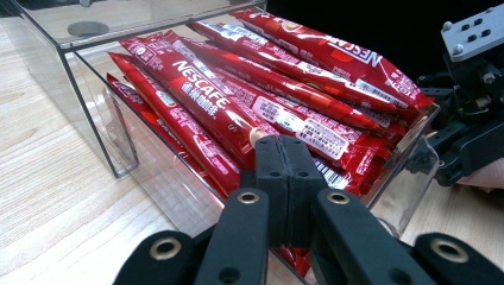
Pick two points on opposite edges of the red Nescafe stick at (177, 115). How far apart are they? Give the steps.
Physical span ≈ 1.1 cm
Endpoints: (167, 125), (184, 110)
Span in pixels = √((184 - 167)² + (125 - 110)²) = 23 px
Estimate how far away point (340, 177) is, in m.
0.121
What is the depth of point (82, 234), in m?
0.171
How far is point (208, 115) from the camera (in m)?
0.122
